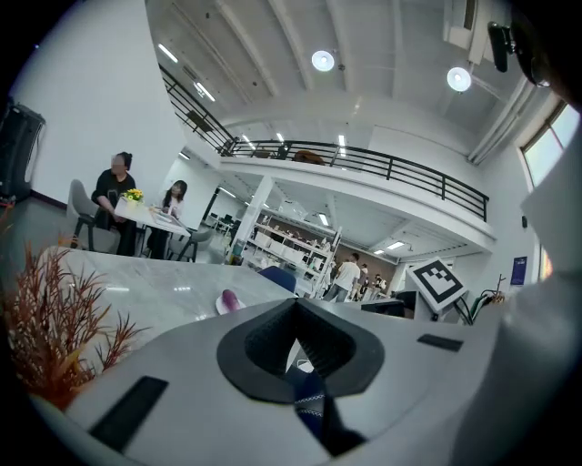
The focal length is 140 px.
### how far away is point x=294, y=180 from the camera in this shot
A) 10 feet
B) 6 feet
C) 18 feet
A)

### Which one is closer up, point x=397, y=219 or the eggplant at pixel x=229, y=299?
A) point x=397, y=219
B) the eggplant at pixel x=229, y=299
B)

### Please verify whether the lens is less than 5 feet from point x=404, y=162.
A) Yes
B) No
B)

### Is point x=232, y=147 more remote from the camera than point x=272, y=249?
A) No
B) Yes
B)

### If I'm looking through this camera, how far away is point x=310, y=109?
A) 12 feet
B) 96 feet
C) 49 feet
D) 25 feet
A)

